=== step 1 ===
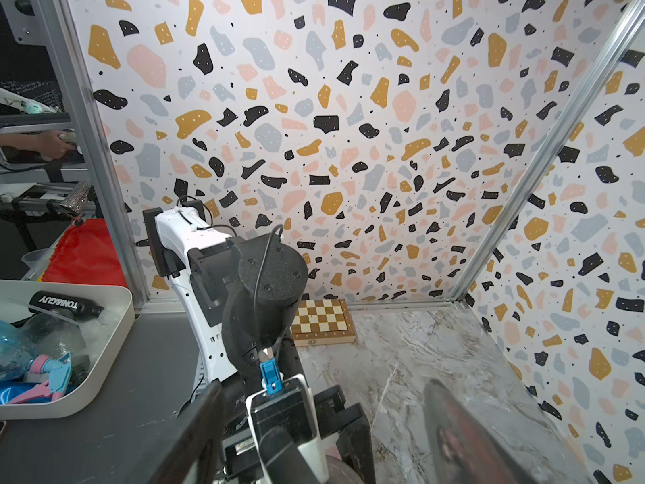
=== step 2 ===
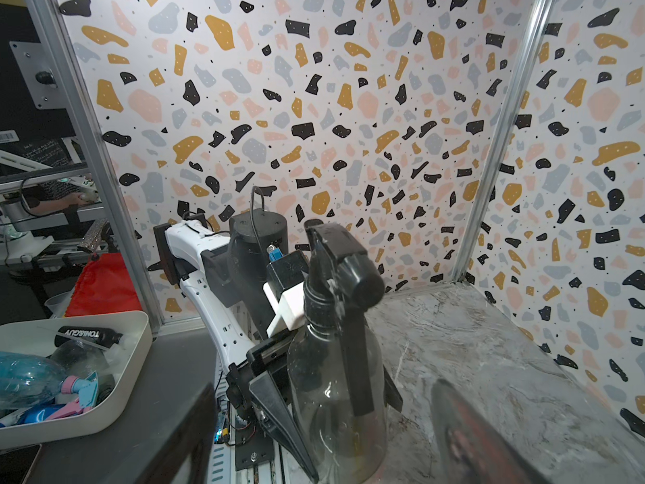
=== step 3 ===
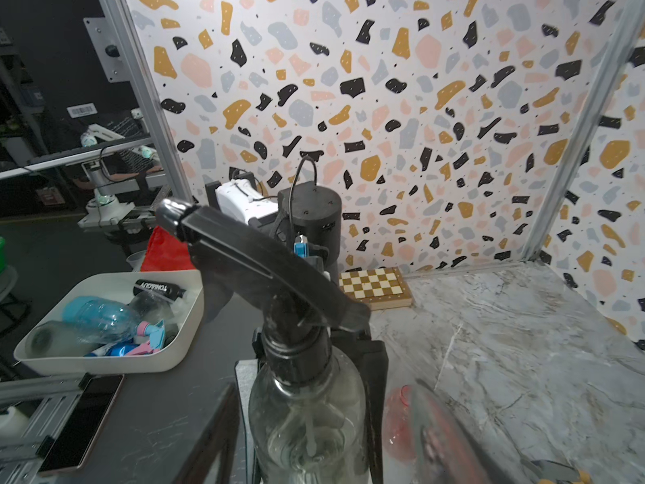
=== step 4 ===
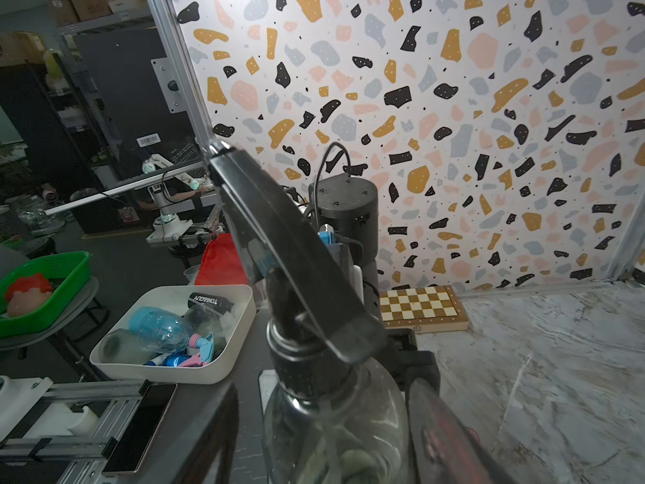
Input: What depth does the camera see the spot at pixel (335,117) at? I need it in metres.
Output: Around 0.610 m.
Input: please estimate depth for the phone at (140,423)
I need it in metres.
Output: Around 0.578 m.
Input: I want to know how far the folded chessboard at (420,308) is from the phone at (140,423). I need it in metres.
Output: Around 0.675 m.
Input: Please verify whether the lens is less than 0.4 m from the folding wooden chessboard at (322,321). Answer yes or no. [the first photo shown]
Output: No.
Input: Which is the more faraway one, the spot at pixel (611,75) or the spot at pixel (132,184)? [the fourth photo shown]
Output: The spot at pixel (132,184).
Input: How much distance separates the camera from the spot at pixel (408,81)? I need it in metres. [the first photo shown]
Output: Around 0.567 m.
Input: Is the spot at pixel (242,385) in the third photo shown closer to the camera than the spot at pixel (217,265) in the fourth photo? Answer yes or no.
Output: Yes.
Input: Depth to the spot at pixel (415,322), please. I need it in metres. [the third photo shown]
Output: Around 0.687 m.
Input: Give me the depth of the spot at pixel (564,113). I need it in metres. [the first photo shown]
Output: Around 0.644 m.
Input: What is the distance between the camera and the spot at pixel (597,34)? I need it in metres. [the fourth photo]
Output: Around 0.508 m.
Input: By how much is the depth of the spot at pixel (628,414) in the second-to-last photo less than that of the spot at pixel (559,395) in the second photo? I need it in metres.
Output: 0.129 m.
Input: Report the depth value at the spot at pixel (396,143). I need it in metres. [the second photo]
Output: Around 0.743 m.
